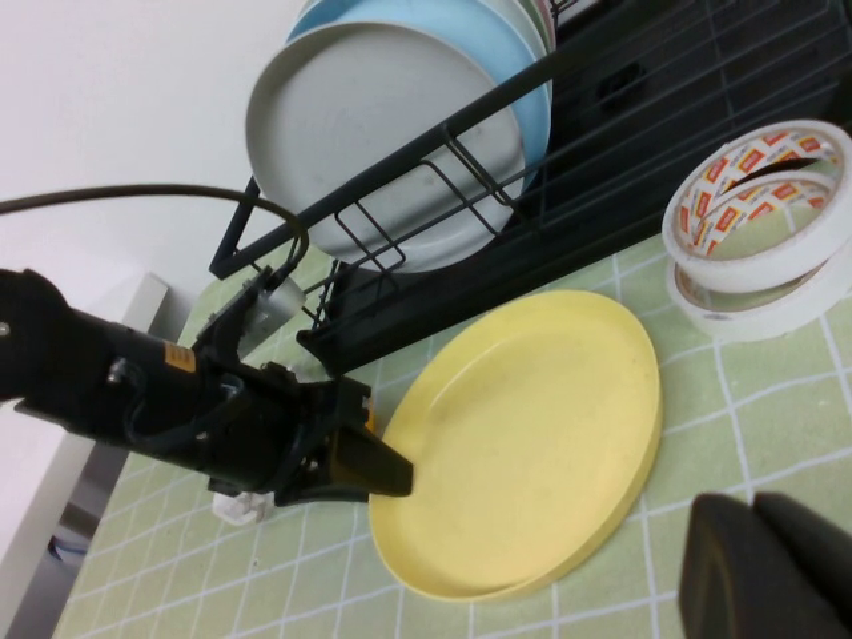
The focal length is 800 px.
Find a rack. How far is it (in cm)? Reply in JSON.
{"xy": [660, 80], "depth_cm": 53.4}
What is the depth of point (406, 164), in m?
0.470
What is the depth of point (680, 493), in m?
0.367
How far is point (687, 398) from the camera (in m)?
0.394
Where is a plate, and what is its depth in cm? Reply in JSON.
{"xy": [527, 426], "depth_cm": 45.4}
